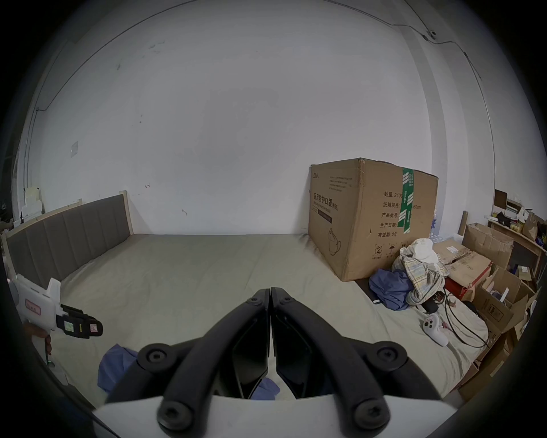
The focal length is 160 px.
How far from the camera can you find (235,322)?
0.214 ft

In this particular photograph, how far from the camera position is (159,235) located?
1088 millimetres

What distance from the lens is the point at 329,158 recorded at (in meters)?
1.08

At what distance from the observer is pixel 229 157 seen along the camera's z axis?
40.53 inches

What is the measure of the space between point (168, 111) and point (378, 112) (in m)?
1.68

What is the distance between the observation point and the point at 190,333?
1.151ft

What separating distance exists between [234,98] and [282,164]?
59.8 cm

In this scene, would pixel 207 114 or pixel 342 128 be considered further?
pixel 342 128

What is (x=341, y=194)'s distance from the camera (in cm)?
65.1

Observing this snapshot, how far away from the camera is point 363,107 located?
0.96 metres

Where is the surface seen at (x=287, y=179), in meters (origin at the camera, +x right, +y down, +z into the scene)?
(0.099, -0.277, 1.103)

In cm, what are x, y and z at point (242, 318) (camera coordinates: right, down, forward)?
(-1.5, 4.8, 6.8)

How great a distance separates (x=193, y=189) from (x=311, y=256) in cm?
91.9

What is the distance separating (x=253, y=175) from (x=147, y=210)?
928 mm

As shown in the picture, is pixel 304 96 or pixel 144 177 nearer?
pixel 304 96

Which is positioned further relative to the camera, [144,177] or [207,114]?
[144,177]

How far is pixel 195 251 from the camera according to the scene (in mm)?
867

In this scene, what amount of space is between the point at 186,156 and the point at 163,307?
0.98 m

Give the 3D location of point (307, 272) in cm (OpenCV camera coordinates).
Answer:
(15.3, 23.6, 69.3)

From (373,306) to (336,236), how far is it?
35.2 cm

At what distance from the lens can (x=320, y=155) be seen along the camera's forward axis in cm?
106.8
